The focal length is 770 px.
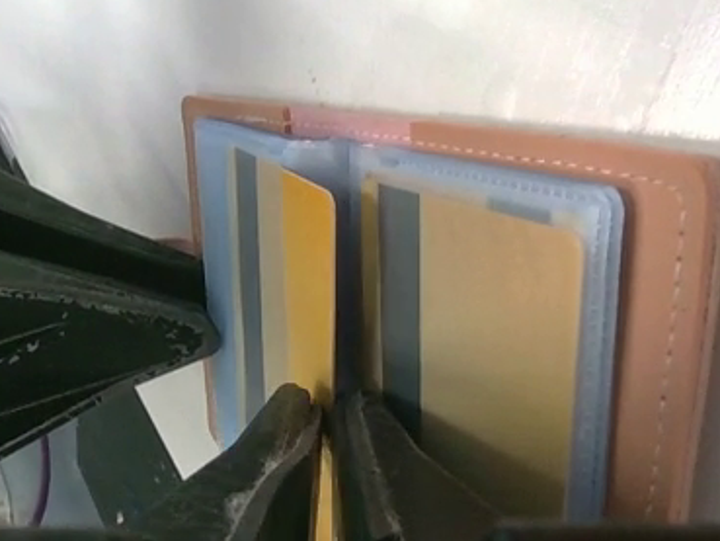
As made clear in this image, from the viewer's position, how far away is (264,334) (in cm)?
17.3

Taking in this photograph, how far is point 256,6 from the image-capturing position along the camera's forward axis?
17.4cm

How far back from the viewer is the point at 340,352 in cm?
15.4

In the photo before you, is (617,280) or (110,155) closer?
(617,280)

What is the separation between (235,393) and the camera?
198 mm

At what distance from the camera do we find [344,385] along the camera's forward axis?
153mm

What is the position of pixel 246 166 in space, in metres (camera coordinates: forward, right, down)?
(0.169, -0.025, -0.023)

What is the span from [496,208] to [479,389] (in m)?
0.029

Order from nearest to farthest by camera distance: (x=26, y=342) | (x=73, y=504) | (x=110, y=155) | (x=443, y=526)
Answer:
(x=443, y=526) < (x=26, y=342) < (x=110, y=155) < (x=73, y=504)

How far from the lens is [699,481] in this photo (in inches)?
3.83

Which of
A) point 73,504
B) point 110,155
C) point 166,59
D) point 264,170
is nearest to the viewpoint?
point 264,170

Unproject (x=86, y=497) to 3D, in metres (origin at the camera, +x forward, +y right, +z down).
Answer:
(0.443, -0.162, 0.134)

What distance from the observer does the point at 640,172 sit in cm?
9.5

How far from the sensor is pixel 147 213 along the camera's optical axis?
262 millimetres

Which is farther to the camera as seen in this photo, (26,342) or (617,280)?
(26,342)

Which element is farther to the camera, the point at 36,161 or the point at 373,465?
the point at 36,161

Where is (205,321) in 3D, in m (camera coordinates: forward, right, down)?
(0.198, -0.040, 0.013)

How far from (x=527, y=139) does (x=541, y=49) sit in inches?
0.49

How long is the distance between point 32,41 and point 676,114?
0.338 metres

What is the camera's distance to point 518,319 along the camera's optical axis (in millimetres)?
112

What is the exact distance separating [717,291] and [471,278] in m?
0.037

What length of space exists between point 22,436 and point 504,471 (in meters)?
0.134
